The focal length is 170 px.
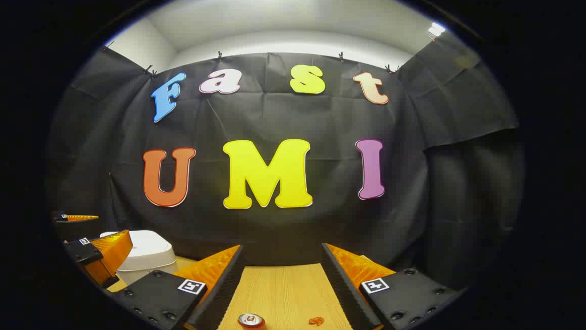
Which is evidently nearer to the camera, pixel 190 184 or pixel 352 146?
pixel 190 184

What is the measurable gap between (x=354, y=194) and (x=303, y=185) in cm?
24.0

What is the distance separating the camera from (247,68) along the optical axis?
73.3cm

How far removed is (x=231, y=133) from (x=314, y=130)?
14.45 inches

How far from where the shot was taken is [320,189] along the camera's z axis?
2.134 ft

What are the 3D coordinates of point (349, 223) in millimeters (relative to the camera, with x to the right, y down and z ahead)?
(266, 299, 665)

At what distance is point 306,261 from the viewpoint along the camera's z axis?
65.8 cm

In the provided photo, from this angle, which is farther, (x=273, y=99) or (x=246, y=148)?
(x=273, y=99)

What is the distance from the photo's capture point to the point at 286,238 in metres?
0.621

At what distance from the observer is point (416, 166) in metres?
0.741

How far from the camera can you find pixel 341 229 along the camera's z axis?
66.1cm

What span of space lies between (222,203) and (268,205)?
188mm

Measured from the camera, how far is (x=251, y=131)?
66.1 centimetres

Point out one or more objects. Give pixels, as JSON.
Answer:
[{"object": "small orange crumpled scrap", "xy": [316, 320]}, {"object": "red pop can", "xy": [252, 323]}, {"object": "bin", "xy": [147, 256]}]

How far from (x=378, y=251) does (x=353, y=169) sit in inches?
21.55

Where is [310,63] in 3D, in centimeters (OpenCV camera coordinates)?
(11.1, -69.9, 79.6)

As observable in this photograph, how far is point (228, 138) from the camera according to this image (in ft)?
2.113

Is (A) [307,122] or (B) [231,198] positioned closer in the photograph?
(B) [231,198]
